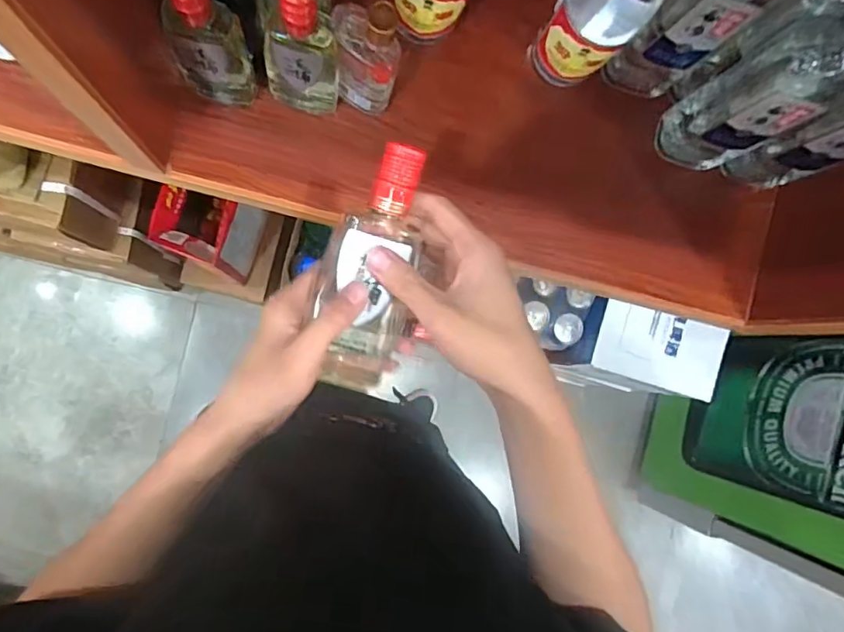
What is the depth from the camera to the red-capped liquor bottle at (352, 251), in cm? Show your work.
Edges: (388, 142), (358, 391)
True size parallel to the image plane ≈ 16.6 cm
Size in the image = √((388 − 358)² + (391 − 142)²) = 251 px
Focal length ≈ 530 px
Distance from the camera = focal length × true size / size in the image = 530 × 16.6 / 251 = 35.1 cm
